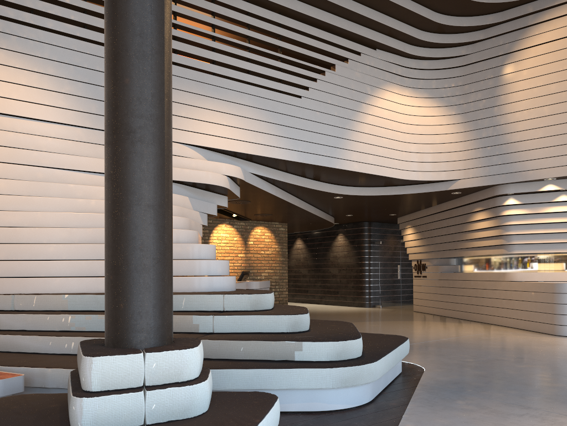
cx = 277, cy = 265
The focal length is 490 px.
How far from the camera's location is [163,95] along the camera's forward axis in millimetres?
2718

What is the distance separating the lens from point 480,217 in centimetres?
999

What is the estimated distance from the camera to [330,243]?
16495mm

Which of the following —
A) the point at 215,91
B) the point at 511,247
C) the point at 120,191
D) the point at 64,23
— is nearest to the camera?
the point at 120,191

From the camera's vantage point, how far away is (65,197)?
5.64 metres

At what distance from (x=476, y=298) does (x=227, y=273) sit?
719 centimetres

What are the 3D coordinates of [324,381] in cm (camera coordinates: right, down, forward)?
(36, 90, 380)

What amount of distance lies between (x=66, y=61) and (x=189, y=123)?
1.65 m

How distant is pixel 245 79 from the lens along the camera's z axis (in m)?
7.26

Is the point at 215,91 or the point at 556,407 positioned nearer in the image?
the point at 556,407

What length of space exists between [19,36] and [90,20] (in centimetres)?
87

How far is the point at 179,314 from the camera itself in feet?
14.9

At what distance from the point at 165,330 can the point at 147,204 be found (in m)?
0.70

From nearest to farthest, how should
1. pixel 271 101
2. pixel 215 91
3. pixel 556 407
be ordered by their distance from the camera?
pixel 556 407, pixel 215 91, pixel 271 101

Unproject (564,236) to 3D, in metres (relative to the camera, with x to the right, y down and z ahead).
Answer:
(5.27, -0.54, 8.98)

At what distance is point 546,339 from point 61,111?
7.81 meters

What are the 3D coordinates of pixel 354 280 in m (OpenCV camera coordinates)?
(2.45, 0.46, 15.58)

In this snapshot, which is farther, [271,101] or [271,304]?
[271,101]

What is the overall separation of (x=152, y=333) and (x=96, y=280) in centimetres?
273

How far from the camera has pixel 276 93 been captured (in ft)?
24.9

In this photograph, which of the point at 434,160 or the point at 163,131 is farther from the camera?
the point at 434,160

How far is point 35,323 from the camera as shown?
4740 mm

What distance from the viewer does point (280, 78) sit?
765cm
